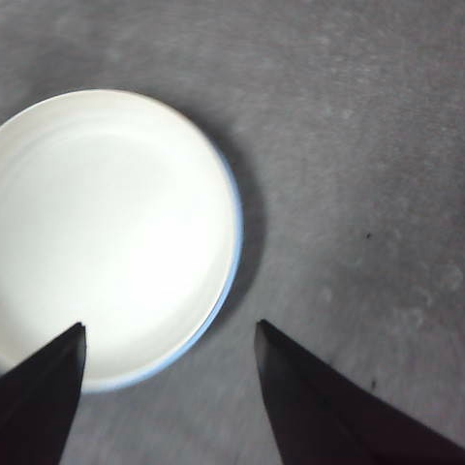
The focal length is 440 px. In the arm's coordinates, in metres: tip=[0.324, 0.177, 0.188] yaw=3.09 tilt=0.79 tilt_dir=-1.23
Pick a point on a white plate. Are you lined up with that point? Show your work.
White plate: pixel (88, 233)
Spot straight below the gripper: (262, 365)
Gap right in the image ~ -0.114 m
Gap up in the image ~ 0.089 m
Image right, in the arm's axes = (cos(yaw), sin(yaw)) = (cos(3.09), sin(3.09)) = (-0.999, 0.052)
Image up, in the arm's axes = (-sin(yaw), cos(yaw)) = (-0.052, -0.999)
Move = gap right * image right + gap up * image up = -0.114 * (-0.999, 0.052) + 0.089 * (-0.052, -0.999) = (0.109, -0.095) m
Goal = tip + move = (0.324, 0.177) + (0.109, -0.095) = (0.433, 0.082) m
Distance to move = sqrt(0.109**2 + (-0.095)**2) = 0.145 m
Lined up (within 0.02 m)? 0.145 >= 0.02, so no
